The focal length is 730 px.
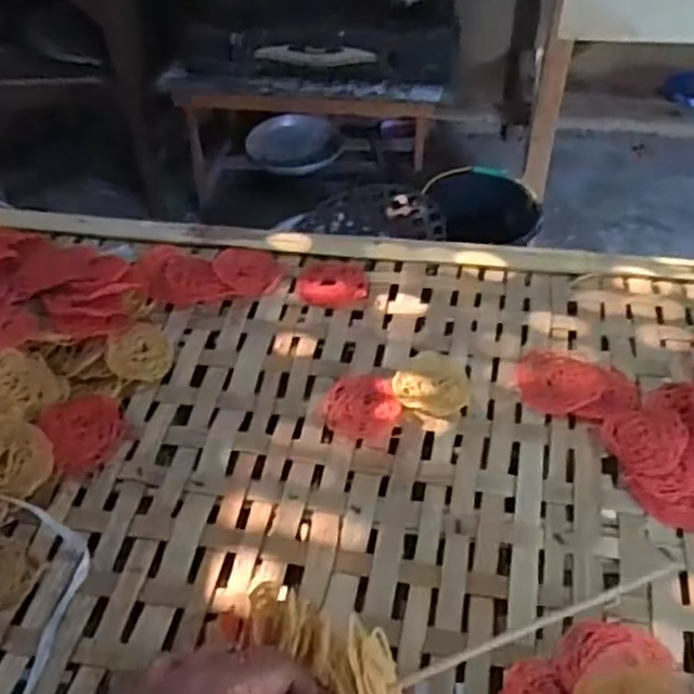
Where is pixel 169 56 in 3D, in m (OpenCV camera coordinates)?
(-0.517, -0.846, 2.141)

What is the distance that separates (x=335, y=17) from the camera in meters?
2.01

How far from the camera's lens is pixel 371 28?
6.784 feet

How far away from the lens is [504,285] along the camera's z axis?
27.90 inches

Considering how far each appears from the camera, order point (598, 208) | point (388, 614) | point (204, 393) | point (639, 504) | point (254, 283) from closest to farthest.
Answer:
point (388, 614) → point (639, 504) → point (204, 393) → point (254, 283) → point (598, 208)

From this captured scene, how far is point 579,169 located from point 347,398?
2.16m

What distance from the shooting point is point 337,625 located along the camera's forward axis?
0.50 meters

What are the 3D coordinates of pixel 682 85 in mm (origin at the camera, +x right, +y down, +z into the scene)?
(985, -769, 2153)

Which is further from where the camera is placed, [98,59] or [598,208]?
[598,208]

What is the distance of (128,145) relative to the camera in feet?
7.60

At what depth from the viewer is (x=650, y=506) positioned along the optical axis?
0.55m

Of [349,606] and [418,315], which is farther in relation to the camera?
[418,315]

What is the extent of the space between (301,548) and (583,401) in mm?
261

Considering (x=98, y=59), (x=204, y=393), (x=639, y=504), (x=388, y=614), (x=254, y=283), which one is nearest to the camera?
(x=388, y=614)

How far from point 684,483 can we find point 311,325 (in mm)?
337

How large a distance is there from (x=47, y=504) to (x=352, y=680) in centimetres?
32.3

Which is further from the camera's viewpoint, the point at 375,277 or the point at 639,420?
the point at 375,277

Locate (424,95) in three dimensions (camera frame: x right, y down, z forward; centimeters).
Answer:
(21.2, -68.7, 200.8)

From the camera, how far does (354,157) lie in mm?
2391

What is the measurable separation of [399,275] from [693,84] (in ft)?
6.13

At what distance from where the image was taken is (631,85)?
2.19 meters

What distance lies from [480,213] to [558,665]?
1908mm

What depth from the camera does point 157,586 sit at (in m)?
0.52
